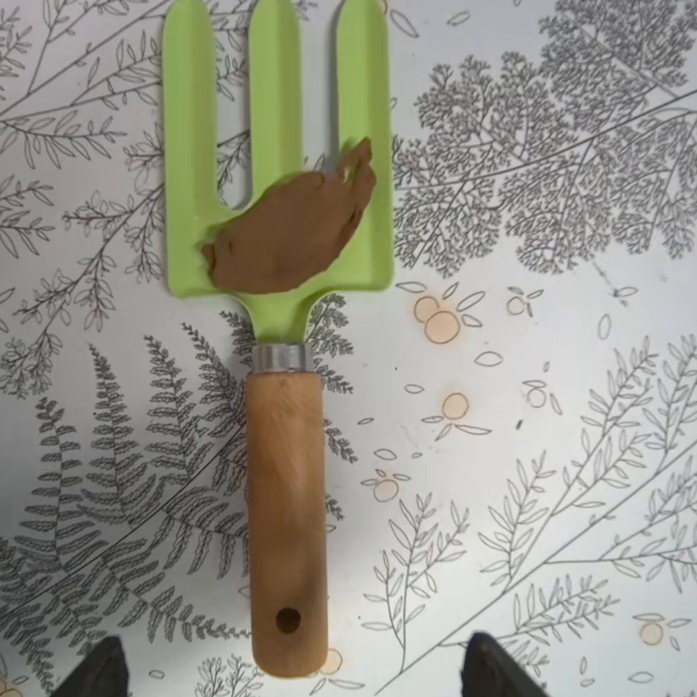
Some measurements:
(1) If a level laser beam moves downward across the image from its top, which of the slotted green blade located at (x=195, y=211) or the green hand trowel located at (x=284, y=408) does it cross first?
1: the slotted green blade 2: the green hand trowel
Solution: 1
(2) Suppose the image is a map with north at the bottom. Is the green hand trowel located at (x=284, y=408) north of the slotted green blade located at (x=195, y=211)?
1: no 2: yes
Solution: 2
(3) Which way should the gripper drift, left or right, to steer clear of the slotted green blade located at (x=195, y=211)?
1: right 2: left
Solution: 1
